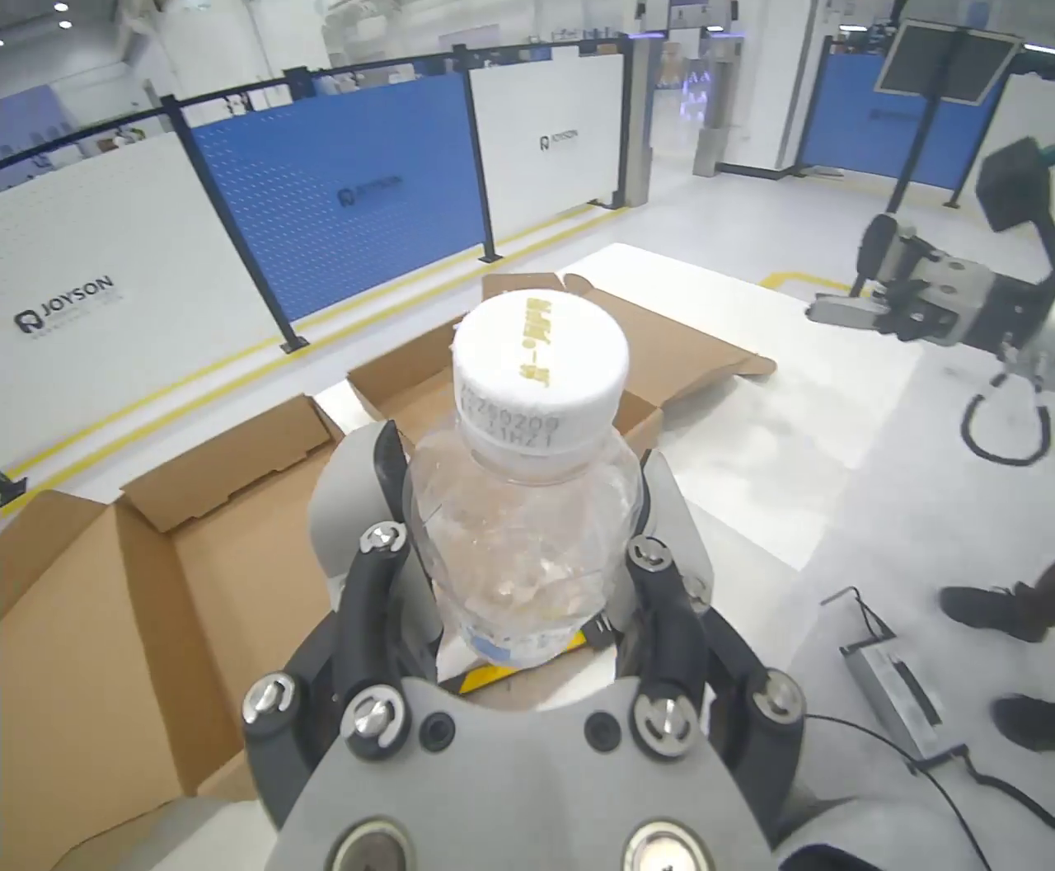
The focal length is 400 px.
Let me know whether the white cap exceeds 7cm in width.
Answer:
No
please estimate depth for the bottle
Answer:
9.2cm
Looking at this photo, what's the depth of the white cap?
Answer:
7.6cm
